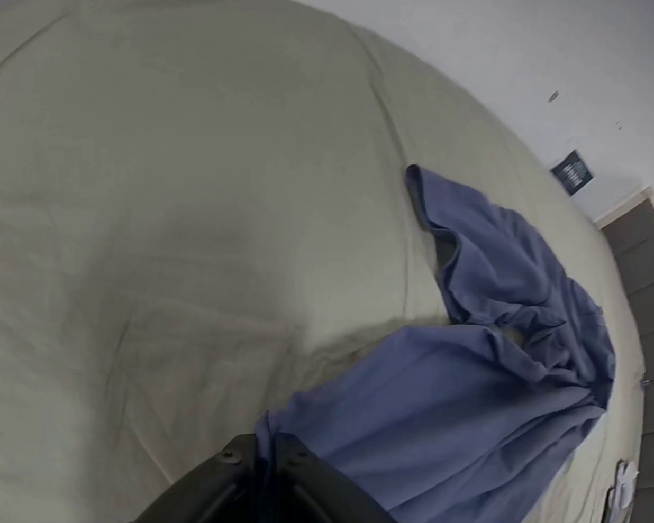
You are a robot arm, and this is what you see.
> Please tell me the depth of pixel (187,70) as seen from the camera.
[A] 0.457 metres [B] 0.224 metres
[B]
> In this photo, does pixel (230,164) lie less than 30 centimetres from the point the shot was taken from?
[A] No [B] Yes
[B]
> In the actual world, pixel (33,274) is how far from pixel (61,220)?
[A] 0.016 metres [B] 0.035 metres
[B]
